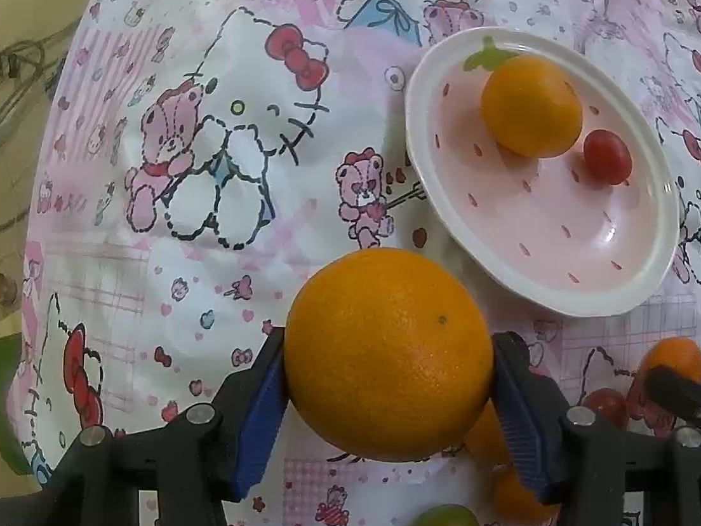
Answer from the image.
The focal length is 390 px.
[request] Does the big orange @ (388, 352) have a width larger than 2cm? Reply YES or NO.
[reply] YES
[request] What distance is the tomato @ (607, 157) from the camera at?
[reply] 22.1cm.
